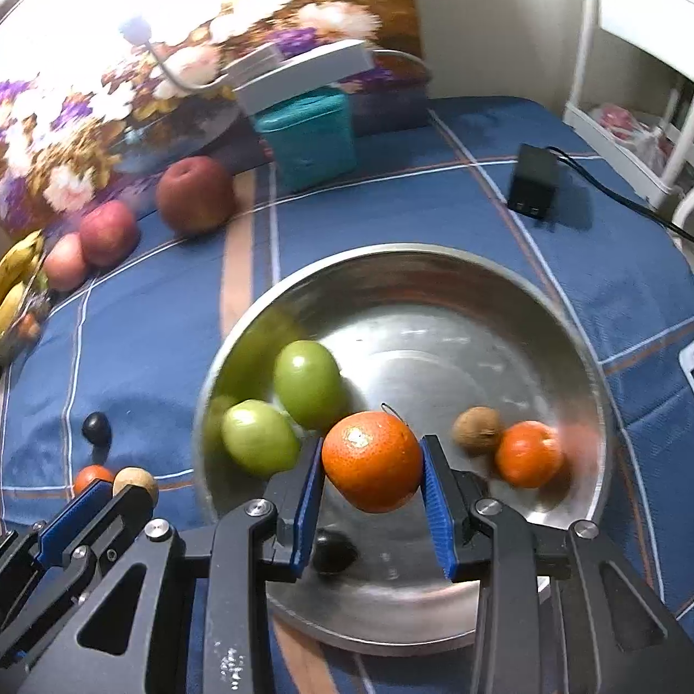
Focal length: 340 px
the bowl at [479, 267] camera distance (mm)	187
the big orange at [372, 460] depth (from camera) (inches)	3.8
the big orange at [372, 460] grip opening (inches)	1.2
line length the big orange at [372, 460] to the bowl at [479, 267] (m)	0.140
